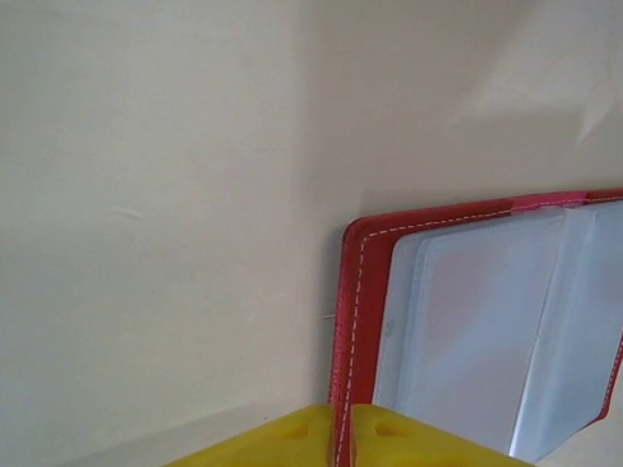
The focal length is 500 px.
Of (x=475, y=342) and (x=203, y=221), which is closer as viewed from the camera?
(x=203, y=221)

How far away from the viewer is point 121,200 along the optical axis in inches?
3.09

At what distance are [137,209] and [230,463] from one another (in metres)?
0.041

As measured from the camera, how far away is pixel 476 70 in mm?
116

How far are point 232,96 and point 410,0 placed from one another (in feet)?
0.141

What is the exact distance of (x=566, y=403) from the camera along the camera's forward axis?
0.180 metres

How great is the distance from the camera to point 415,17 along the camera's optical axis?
0.332ft

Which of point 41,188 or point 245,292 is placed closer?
point 41,188

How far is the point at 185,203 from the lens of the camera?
85 millimetres

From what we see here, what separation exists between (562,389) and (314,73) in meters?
0.149

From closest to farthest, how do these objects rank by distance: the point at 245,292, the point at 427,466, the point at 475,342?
the point at 427,466 → the point at 245,292 → the point at 475,342

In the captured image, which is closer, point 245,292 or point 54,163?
point 54,163

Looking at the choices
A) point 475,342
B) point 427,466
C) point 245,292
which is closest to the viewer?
point 427,466

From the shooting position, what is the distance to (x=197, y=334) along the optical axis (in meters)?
0.093

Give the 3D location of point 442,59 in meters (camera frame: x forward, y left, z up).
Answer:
(0.108, -0.029, 0.038)

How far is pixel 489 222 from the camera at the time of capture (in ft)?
0.406

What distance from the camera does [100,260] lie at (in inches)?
3.12

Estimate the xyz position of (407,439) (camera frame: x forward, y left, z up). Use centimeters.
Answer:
(7.4, -1.5, -3.1)

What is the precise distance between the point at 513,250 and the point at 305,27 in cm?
7.9

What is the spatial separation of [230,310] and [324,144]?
3.6 cm

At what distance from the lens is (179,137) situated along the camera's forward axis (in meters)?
0.081

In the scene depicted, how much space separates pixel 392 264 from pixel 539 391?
0.309 feet

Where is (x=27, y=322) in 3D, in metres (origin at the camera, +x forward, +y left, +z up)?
(0.076, 0.042, -0.013)
